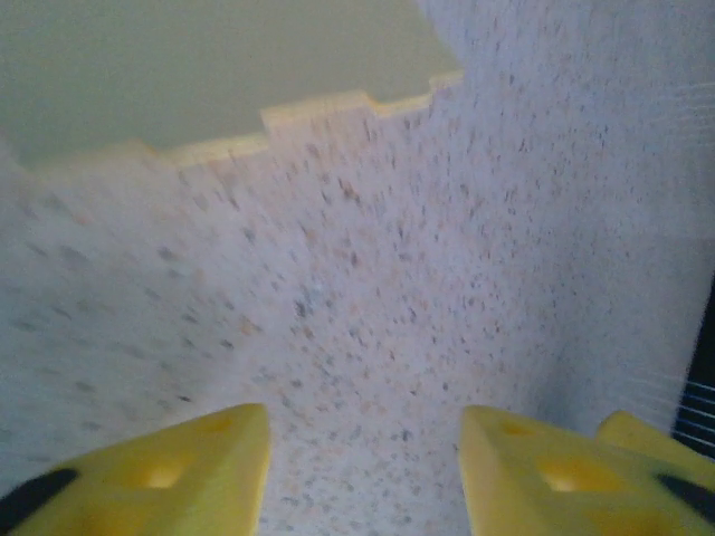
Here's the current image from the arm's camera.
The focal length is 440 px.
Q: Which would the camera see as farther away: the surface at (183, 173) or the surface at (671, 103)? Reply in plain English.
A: My answer is the surface at (671, 103).
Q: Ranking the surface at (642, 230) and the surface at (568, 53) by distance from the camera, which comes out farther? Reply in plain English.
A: The surface at (642, 230) is further away.
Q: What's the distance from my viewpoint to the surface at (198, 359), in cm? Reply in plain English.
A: That's 10 centimetres.
